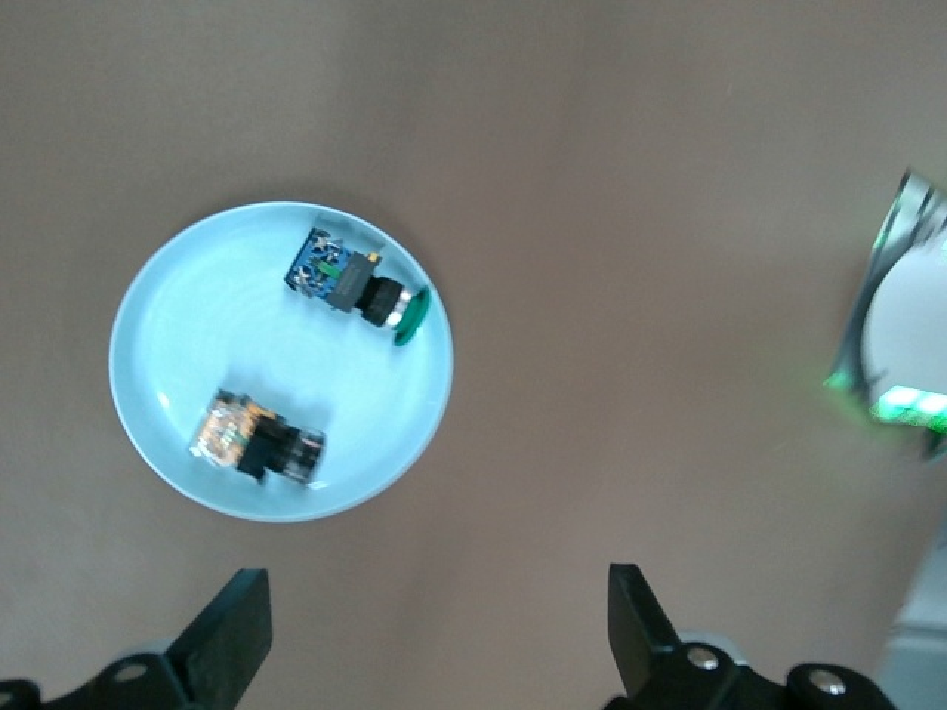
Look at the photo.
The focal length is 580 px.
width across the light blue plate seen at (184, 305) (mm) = 184
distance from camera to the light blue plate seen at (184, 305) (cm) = 31.2
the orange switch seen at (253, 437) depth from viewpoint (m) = 0.315
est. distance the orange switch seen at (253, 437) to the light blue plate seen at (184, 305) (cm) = 8.1
